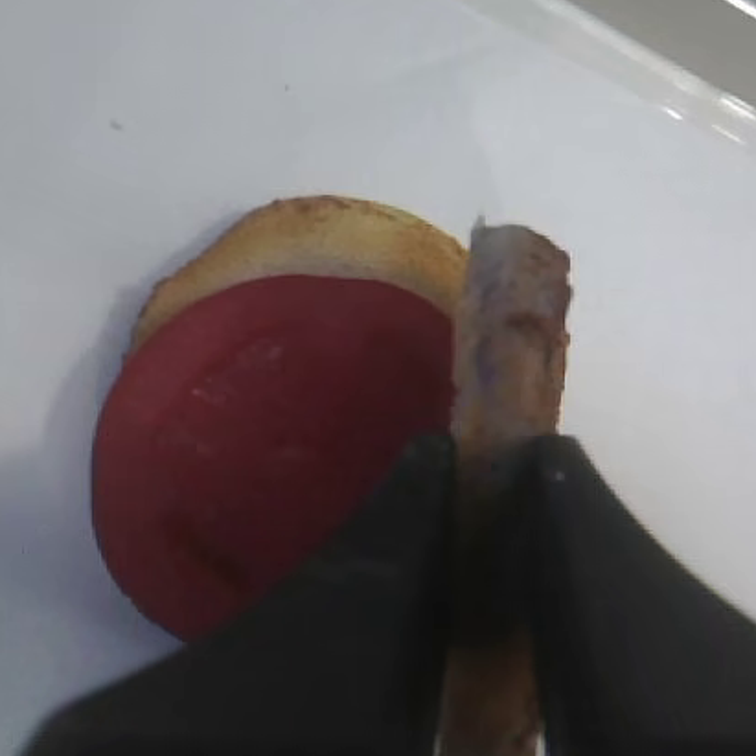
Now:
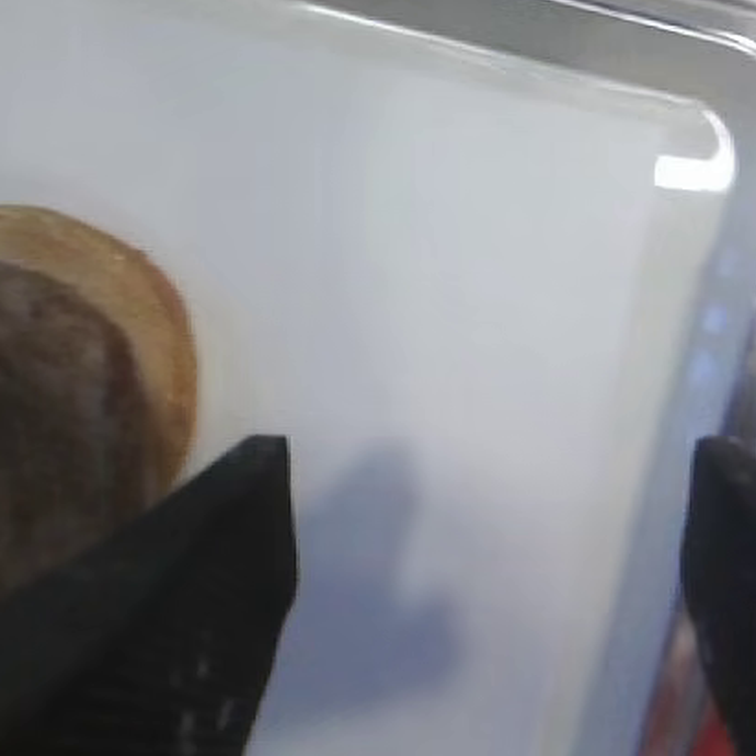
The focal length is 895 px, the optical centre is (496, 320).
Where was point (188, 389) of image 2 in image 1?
hidden
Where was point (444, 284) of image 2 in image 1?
out of view
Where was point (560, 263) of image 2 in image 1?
out of view
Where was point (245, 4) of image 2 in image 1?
[634, 58]
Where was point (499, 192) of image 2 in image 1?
out of view
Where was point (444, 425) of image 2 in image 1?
[740, 527]
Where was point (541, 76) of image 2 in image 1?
out of view
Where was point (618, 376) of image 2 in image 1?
out of view
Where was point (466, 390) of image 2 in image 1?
out of view
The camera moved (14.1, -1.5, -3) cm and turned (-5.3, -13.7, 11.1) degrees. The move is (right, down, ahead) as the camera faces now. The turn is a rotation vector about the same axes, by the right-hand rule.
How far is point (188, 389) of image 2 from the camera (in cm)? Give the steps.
Same point in image 1: hidden, so can't triangulate
Estimated depth ≈ 23.5 cm
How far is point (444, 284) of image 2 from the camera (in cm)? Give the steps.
Same point in image 1: out of view, so can't triangulate
Estimated depth ≈ 24.8 cm
